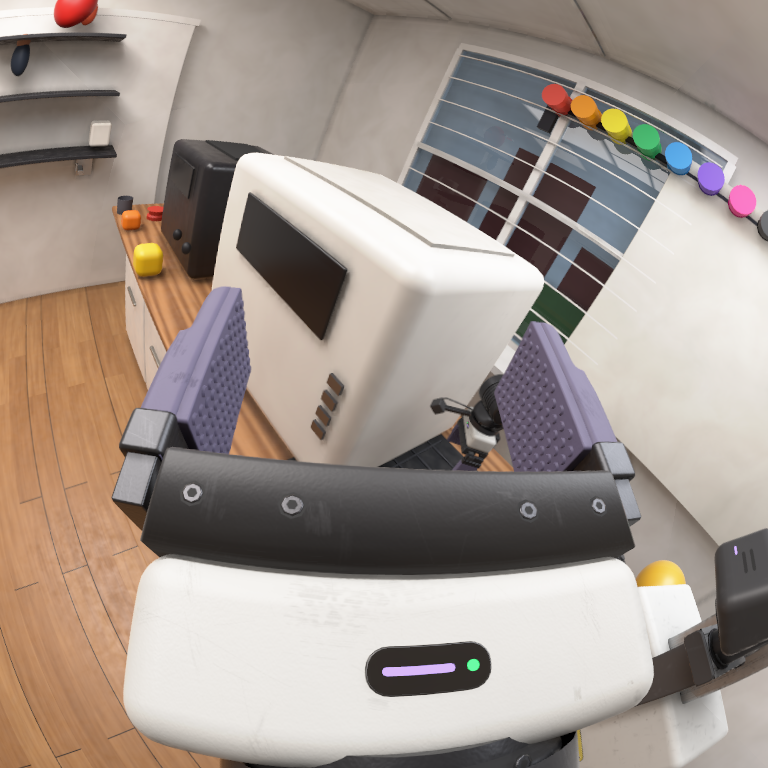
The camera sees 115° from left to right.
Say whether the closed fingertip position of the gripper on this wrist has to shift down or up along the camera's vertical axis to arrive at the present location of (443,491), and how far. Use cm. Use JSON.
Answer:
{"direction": "down", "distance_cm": 3.3}

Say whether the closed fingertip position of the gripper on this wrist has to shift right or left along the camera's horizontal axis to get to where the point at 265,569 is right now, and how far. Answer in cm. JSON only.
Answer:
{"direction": "left", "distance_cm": 1.9}

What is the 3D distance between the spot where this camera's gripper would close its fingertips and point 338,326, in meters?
0.588

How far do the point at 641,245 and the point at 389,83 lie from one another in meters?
2.299

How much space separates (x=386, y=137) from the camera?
258.7 centimetres

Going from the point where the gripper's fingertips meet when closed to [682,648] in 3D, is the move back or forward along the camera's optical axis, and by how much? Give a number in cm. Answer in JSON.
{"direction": "forward", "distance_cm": 15.0}

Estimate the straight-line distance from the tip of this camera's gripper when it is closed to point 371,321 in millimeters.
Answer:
521

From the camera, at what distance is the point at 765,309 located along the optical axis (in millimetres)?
1132

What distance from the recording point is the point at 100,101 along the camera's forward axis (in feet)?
5.003

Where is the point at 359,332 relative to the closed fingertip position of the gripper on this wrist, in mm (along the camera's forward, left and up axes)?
(539, 43, 77)

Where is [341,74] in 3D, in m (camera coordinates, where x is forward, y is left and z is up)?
(2.621, 0.378, 2.756)

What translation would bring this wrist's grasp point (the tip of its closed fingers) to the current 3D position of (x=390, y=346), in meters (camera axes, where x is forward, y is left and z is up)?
(0.514, -0.011, 0.050)

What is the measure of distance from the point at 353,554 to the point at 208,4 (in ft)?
10.762

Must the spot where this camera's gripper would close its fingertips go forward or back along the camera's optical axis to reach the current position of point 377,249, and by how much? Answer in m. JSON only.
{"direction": "forward", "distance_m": 0.475}

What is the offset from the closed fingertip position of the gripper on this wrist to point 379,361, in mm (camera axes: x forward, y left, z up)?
(534, 8, 26)

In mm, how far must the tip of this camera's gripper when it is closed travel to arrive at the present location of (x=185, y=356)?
67

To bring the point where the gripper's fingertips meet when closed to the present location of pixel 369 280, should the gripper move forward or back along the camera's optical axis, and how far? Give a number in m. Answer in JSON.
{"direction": "forward", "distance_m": 0.494}

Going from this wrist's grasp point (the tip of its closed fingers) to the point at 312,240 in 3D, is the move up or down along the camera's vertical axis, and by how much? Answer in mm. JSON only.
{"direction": "up", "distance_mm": 263}

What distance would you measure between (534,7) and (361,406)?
2235mm

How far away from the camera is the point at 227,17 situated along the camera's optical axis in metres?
1.683
